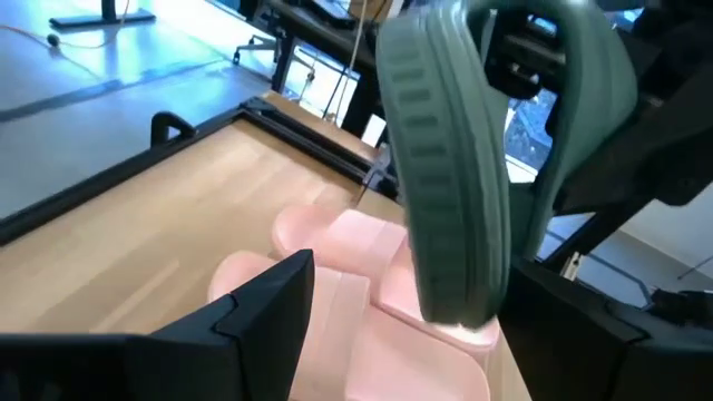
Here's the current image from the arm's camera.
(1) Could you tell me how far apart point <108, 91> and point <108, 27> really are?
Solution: 0.832 metres
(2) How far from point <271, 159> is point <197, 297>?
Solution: 0.335 metres
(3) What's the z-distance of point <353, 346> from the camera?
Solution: 0.262 metres
